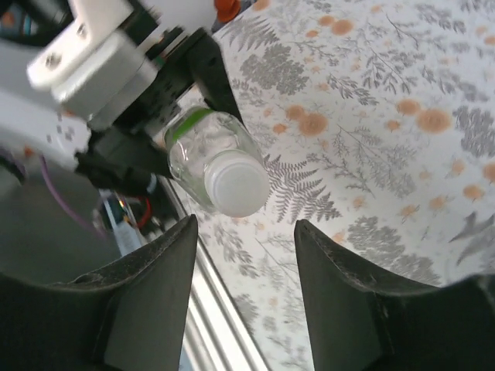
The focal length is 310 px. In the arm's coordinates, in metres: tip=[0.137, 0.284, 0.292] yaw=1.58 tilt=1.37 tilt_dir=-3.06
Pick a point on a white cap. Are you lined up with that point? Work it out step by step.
White cap: at (236, 179)
Spot straight below the gripper: (323, 298)
Error right in the picture ≈ -0.003 m
Error up in the picture ≈ 0.021 m
Picture right, in the arm's axes = (cos(yaw), sin(yaw)) = (cos(1.58), sin(1.58)) = (-0.009, 1.000)
Picture up, in the arm's axes = (-sin(yaw), cos(yaw)) = (-1.000, -0.009)
Move = error right × picture right + error up × picture up = -0.003 × (-0.009, 1.000) + 0.021 × (-1.000, -0.009) = (-0.021, -0.003) m
New position = tip + move = (0.137, 0.284) + (-0.021, -0.003) = (0.116, 0.281) m
Distance to move = √((-0.021)² + (-0.003)²) = 0.021 m
Lined up (within 0.02 m)? 0.021 ≥ 0.02, so no
